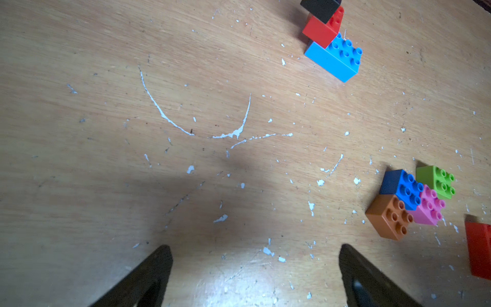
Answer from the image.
If the gripper moves 4 cm in the direction it points, is it still short of the orange brick located at 389,218, or not? Reply YES or NO.
Answer: YES
How far should the hand move laterally to line up with the green brick located at 432,176? (in cm)
Answer: right by 22.6
What distance lies between the pink brick located at 427,214 and the tips of the gripper? (in cm)
Answer: 22.4
Left or right: which way must the jaws travel to line up with the orange brick located at 389,218?
Answer: right
Give the along-axis distance from the fingertip plane to the green brick located at 432,176. (in cm)
Answer: 11.7
